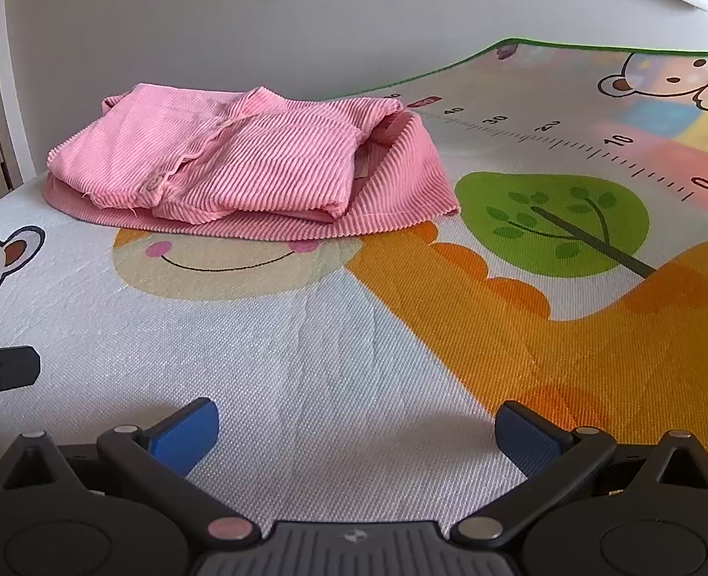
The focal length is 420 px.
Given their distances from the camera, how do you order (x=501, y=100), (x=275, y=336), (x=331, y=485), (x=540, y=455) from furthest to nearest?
(x=501, y=100)
(x=275, y=336)
(x=331, y=485)
(x=540, y=455)

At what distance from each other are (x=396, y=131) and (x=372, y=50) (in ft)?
1.972

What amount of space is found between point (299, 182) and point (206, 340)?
4.91 inches

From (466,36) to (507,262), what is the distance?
70.7 centimetres

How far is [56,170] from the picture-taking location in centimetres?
29.7

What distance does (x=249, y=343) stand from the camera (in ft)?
0.612

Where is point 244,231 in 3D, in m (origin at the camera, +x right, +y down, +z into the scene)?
(-0.069, -0.036, 0.260)

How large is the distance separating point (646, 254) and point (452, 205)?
0.425 feet

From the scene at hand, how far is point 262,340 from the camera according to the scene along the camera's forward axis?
18.7cm

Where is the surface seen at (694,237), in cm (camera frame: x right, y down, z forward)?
(21.0, -3.4, 20.0)

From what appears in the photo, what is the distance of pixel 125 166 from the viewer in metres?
0.303

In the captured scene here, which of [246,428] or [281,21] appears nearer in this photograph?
[246,428]

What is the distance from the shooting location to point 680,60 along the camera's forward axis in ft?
1.180

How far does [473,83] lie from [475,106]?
0.113 m

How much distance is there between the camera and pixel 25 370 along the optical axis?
0.156 meters

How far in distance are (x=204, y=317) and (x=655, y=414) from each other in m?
0.209

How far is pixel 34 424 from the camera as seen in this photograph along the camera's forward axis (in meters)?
0.142

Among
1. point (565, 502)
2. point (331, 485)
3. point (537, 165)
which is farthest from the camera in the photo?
point (537, 165)

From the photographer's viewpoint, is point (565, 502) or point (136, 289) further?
point (136, 289)

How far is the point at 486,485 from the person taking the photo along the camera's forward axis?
0.129 meters

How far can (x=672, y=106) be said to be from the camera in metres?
0.331

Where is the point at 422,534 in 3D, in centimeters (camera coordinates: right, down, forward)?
(1.0, 3.6, 5.5)

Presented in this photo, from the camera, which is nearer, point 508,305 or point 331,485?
point 331,485
